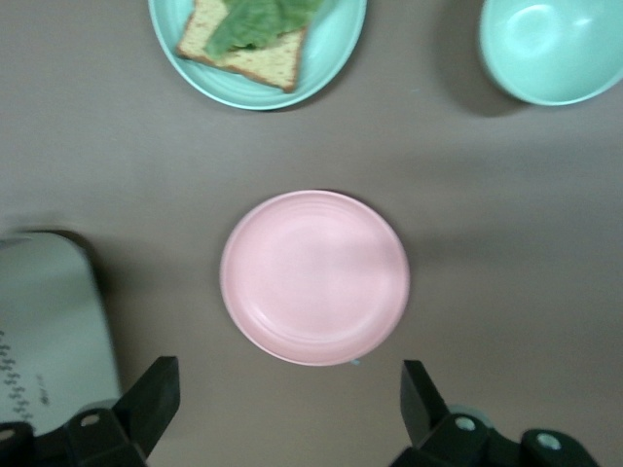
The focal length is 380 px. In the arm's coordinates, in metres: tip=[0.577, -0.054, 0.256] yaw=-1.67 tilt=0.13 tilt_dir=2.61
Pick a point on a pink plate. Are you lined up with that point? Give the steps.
Pink plate: pixel (314, 267)
Going straight down, the gripper lands at: (317, 246)
Offset right in the picture ≈ -0.004 m
Offset up in the picture ≈ -0.023 m
Picture right, in the arm's axes = (cos(yaw), sin(yaw)) = (cos(-1.67), sin(-1.67)) = (-0.099, -0.995)
Picture up, in the arm's axes = (-sin(yaw), cos(yaw)) = (0.995, -0.099)
Move = offset right · picture right + offset up · picture up = -0.004 · (-0.099, -0.995) + (-0.023) · (0.995, -0.099) = (-0.022, 0.006) m
Target = tip + move = (0.577, -0.054) + (-0.022, 0.006) = (0.555, -0.048) m
Distance to move = √((-0.022)² + 0.006²) = 0.023 m
Lined up (within 0.02 m)? 0.023 ≥ 0.02, so no
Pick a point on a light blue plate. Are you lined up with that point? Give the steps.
Light blue plate: pixel (334, 33)
Going straight down, the gripper lands at: (317, 246)
Offset right in the picture ≈ 0.021 m
Offset up in the picture ≈ 0.212 m
Picture right, in the arm's axes = (cos(yaw), sin(yaw)) = (cos(-1.67), sin(-1.67)) = (-0.099, -0.995)
Picture up, in the arm's axes = (-sin(yaw), cos(yaw)) = (0.995, -0.099)
Move = offset right · picture right + offset up · picture up = 0.021 · (-0.099, -0.995) + 0.212 · (0.995, -0.099) = (0.209, -0.042) m
Target = tip + move = (0.577, -0.054) + (0.209, -0.042) = (0.786, -0.096) m
Distance to move = √(0.209² + (-0.042)²) = 0.213 m
Lined up (within 0.02 m)? 0.213 ≥ 0.02, so no
